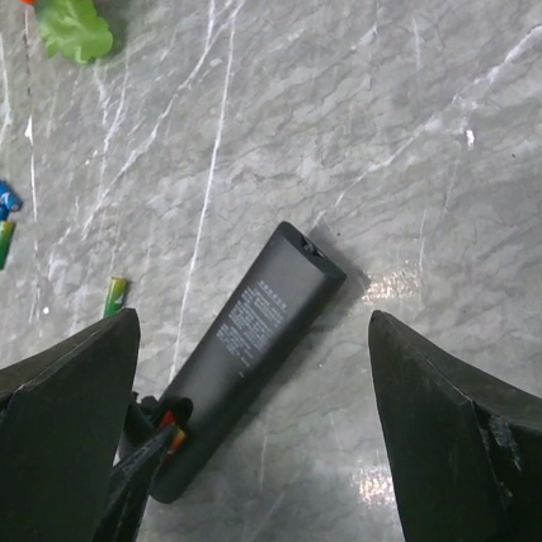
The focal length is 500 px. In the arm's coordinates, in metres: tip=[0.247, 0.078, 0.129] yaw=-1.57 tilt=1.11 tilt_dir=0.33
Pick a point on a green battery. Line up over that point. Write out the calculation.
Green battery: pixel (8, 227)
Spot straight below the gripper: (392, 324)
Offset right in the image ≈ -0.331 m
Offset up in the image ≈ 0.081 m
Image right, in the arm's axes = (cos(yaw), sin(yaw)) = (cos(-1.57), sin(-1.57)) = (0.001, -1.000)
Image up, in the arm's axes = (-sin(yaw), cos(yaw)) = (1.000, 0.001)
Move = offset right * image right + offset up * image up = -0.331 * (0.001, -1.000) + 0.081 * (1.000, 0.001) = (0.081, 0.331) m
Goal = tip + move = (0.247, 0.078) + (0.081, 0.331) = (0.328, 0.409) m
Distance to move = sqrt(0.081^2 + 0.331^2) = 0.341 m
Lined up before the move (within 0.02 m)? 0.341 >= 0.02, so no
